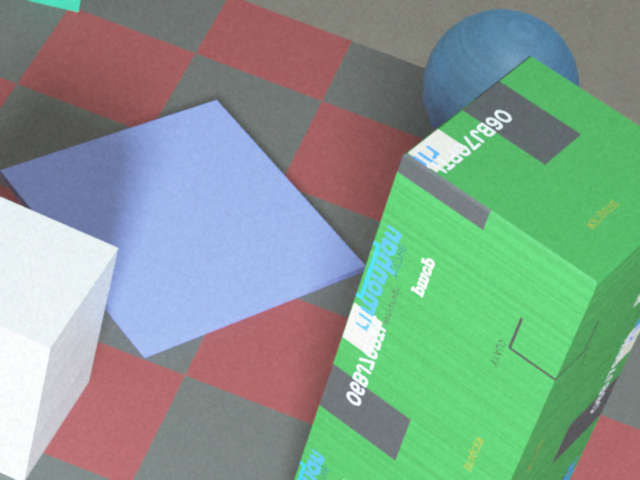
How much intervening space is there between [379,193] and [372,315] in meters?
0.25

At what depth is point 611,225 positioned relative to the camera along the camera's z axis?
2.069 ft

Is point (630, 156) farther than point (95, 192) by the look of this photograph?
No

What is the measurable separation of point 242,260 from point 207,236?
1.8cm

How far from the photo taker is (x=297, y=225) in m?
0.89

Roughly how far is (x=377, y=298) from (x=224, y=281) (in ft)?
0.66

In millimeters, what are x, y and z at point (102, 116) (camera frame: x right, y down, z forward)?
(-91, -52, 919)

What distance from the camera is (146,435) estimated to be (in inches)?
31.64

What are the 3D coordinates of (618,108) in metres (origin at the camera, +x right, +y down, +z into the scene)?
(0.327, -0.144, 2.408)

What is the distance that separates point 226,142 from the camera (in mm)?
920

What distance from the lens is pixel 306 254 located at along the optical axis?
0.88 m

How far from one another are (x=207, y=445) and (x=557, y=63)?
0.23m

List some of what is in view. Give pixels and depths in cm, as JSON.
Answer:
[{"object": "tile", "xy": [187, 224], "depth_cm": 88.1}]

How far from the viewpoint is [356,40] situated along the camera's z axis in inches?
94.16

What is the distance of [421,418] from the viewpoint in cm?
68.4

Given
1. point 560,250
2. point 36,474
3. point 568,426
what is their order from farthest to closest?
1. point 36,474
2. point 568,426
3. point 560,250

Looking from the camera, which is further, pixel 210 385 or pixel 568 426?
pixel 210 385

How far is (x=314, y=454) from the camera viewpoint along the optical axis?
0.72 metres
